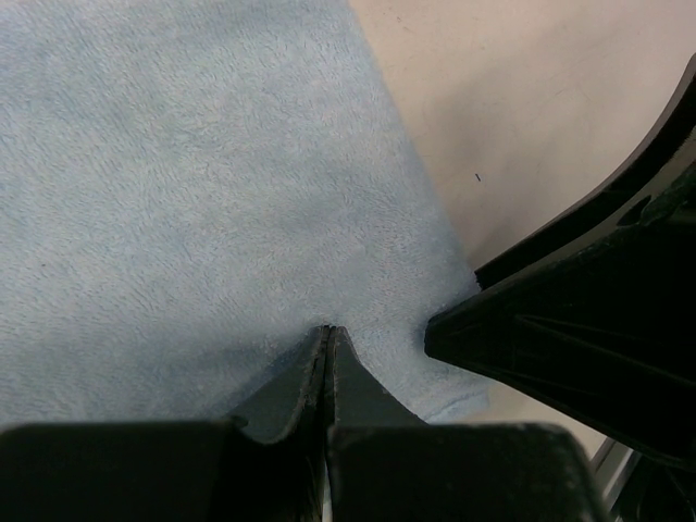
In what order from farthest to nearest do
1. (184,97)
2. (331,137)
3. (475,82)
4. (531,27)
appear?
(531,27)
(475,82)
(331,137)
(184,97)

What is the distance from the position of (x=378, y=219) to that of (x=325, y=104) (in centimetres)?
4.6

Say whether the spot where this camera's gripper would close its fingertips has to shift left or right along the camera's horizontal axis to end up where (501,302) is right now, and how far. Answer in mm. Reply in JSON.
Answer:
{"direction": "right", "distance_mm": 54}

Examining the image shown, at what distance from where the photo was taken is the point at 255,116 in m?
0.140

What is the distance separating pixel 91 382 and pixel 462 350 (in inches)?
4.39

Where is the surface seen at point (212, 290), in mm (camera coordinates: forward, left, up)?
(129, 44, -8)

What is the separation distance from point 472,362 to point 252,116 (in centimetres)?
11.0

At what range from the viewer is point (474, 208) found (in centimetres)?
19.3

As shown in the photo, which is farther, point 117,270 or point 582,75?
point 582,75

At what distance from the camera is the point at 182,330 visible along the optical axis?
0.407ft

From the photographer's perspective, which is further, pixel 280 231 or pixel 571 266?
pixel 280 231

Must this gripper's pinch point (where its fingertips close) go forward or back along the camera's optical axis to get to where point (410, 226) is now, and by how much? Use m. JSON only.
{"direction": "forward", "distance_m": 0.020}

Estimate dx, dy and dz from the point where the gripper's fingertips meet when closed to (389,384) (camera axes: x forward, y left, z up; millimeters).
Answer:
(10, -21, -20)

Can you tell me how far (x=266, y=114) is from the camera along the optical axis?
0.468 feet

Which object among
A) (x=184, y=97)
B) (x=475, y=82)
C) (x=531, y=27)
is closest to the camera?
(x=184, y=97)

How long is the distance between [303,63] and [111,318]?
0.106m

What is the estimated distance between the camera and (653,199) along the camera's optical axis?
9.5 centimetres

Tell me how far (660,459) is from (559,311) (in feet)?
0.145

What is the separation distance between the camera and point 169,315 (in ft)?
0.402

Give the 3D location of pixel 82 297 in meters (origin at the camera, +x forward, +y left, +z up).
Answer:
(0.113, 0.073, -0.009)

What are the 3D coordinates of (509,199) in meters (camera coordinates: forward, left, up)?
(0.204, -0.075, 0.031)

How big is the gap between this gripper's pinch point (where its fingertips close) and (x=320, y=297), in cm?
1.4

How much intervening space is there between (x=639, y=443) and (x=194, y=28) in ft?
0.578

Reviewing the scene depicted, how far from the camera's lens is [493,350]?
13.7 cm

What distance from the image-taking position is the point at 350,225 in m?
0.155

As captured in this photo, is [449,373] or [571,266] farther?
[449,373]

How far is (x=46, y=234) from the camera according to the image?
11.1cm
